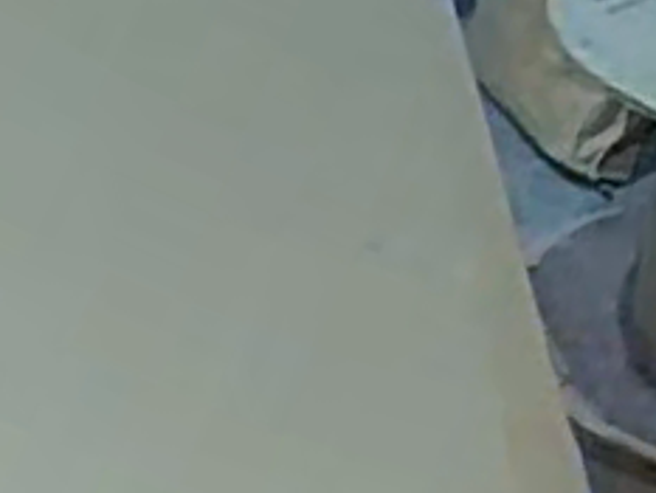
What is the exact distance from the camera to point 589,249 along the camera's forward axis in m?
1.372

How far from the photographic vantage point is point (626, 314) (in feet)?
4.361

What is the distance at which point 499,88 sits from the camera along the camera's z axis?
2.080 metres

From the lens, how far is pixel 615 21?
1.136 meters

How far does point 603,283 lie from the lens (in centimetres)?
134.0

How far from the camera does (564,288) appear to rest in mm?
1301
